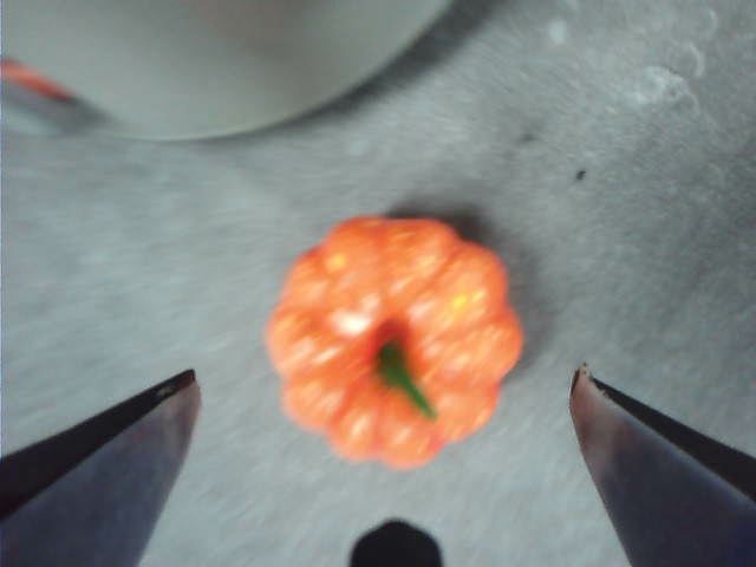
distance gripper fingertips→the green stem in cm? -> The green stem lies roughly 3.1 cm from the fingertips.
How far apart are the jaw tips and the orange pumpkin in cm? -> Measured at the fingertips, my distance to the orange pumpkin is 3.3 cm.
